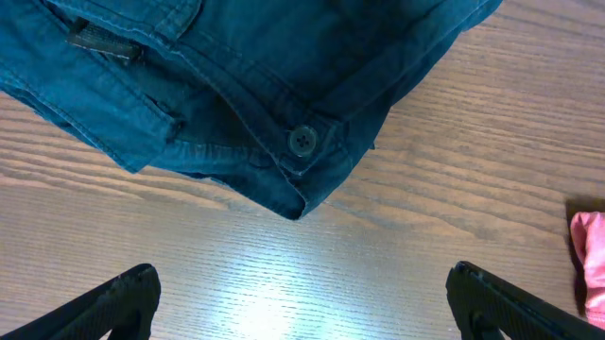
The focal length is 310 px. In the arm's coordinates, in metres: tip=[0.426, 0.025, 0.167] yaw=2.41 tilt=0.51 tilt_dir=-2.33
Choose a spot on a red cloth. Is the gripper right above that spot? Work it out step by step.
Red cloth: pixel (589, 221)
Going straight down, the gripper lands at: (300, 218)
Offset right in the picture ≈ 0.252 m
Offset up in the picture ≈ -0.001 m
Picture right, in the arm's axes = (cos(yaw), sin(yaw)) = (cos(2.41), sin(2.41)) = (-0.744, 0.668)
Picture up, in the arm's axes = (-sin(yaw), cos(yaw)) = (-0.668, -0.744)
Move = offset right · picture right + offset up · picture up = 0.252 · (-0.744, 0.668) + (-0.001) · (-0.668, -0.744) = (-0.187, 0.169) m
Target = tip + move = (0.426, 0.025) + (-0.187, 0.169) = (0.239, 0.194) m
Distance to move = √((-0.187)² + 0.169²) = 0.252 m
Lined up (within 0.02 m)? 0.252 ≥ 0.02, so no
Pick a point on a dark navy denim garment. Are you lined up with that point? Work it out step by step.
Dark navy denim garment: pixel (250, 99)
Going straight down, the gripper lands at: (300, 218)
Offset right in the picture ≈ -0.026 m
Offset up in the picture ≈ 0.072 m
Picture right, in the arm's axes = (cos(yaw), sin(yaw)) = (cos(2.41), sin(2.41)) = (-0.744, 0.668)
Picture up, in the arm's axes = (-sin(yaw), cos(yaw)) = (-0.668, -0.744)
Move = offset right · picture right + offset up · picture up = -0.026 · (-0.744, 0.668) + 0.072 · (-0.668, -0.744) = (-0.029, -0.071) m
Target = tip + move = (0.426, 0.025) + (-0.029, -0.071) = (0.397, -0.046) m
Distance to move = √((-0.029)² + (-0.071)²) = 0.077 m
Lined up (within 0.02 m)? 0.077 ≥ 0.02, so no
